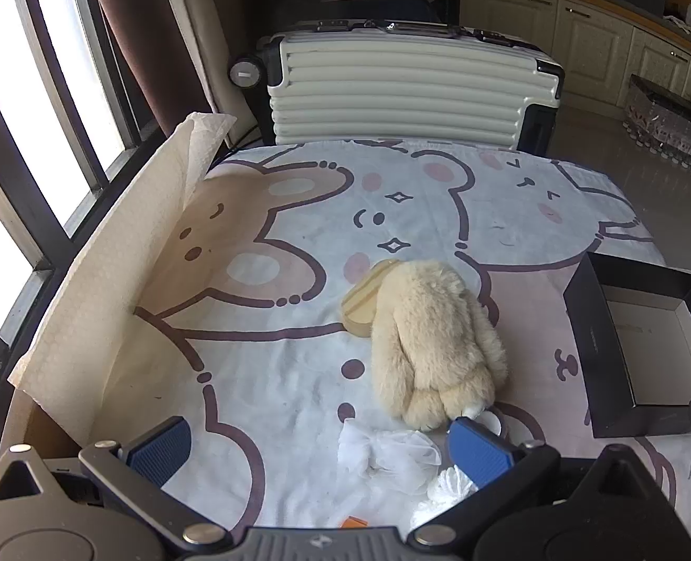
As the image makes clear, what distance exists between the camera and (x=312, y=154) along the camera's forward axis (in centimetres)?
61.3

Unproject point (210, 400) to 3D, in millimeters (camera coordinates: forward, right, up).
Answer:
(340, -127, -111)

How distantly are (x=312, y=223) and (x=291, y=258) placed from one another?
6.8 centimetres

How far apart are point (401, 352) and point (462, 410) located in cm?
6.8

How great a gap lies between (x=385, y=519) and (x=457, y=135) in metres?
0.59

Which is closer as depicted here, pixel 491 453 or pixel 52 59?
pixel 491 453

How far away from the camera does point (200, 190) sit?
58.2cm

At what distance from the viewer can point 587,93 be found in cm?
123.3

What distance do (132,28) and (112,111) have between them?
18.0 cm

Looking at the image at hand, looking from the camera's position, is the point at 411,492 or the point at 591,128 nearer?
the point at 411,492

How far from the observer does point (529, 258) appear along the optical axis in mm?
451

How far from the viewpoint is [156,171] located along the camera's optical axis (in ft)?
1.31

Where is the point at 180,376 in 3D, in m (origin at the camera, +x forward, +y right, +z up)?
(0.360, -0.166, -0.094)

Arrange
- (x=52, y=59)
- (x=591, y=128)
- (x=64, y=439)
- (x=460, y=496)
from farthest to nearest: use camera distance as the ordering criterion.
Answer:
(x=591, y=128) → (x=52, y=59) → (x=64, y=439) → (x=460, y=496)

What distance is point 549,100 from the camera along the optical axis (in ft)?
1.79

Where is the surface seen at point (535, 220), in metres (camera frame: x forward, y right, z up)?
(0.502, 0.266, 0.090)

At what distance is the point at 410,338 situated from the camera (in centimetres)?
30.5

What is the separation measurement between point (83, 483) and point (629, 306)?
0.53 meters

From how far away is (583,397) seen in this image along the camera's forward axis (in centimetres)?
32.4

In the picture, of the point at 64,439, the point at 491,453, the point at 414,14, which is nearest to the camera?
the point at 491,453

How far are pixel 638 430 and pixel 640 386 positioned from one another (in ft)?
0.23

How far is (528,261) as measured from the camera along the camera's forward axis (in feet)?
1.46

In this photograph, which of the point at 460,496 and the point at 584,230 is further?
the point at 584,230
